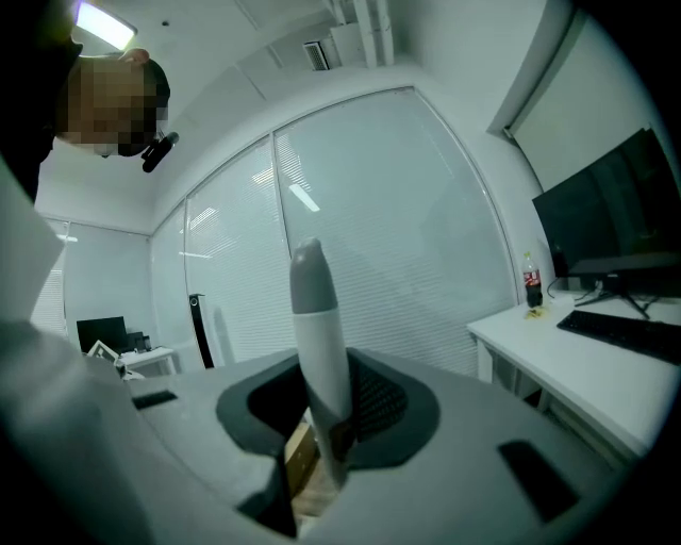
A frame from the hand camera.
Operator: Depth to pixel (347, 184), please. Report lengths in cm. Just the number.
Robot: 81.7
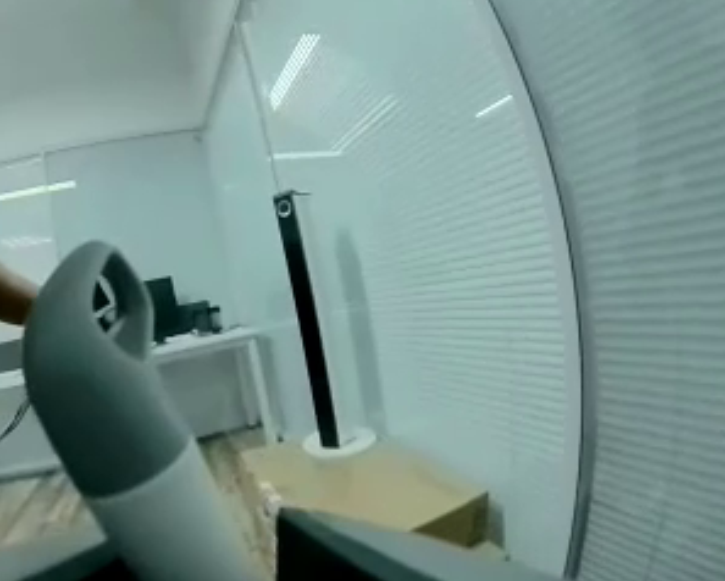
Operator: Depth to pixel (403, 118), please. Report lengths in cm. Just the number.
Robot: 91.8
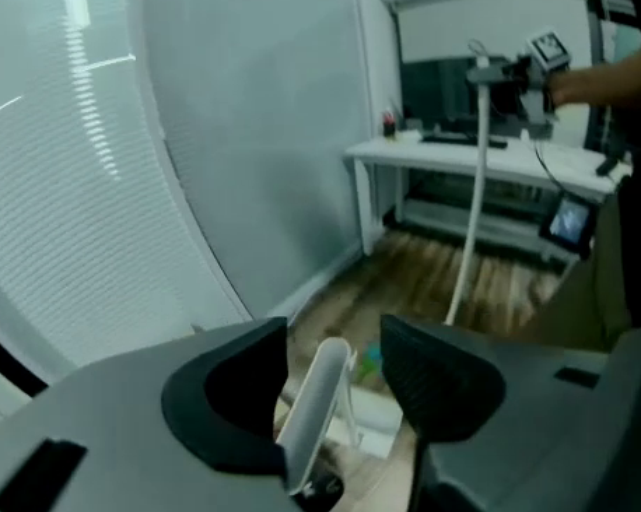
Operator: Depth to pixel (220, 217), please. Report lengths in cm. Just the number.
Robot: 74.9
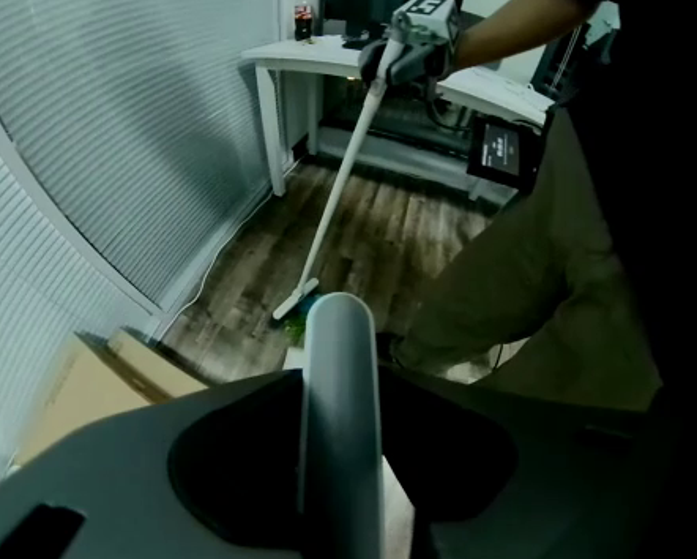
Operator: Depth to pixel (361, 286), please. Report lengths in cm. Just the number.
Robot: 103.6
